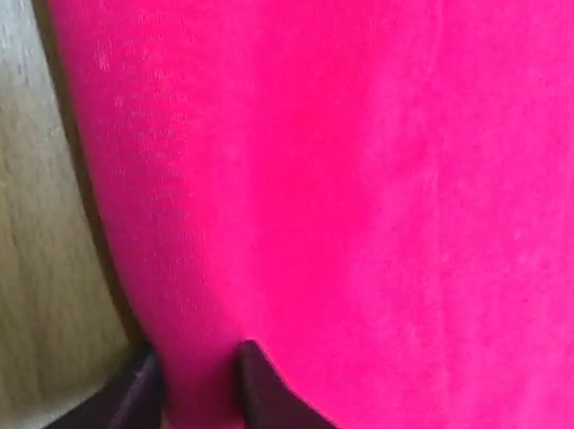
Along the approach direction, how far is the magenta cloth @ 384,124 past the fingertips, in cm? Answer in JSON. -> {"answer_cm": 4.9}
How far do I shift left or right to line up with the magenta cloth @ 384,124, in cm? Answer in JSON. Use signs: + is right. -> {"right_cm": 4.8}
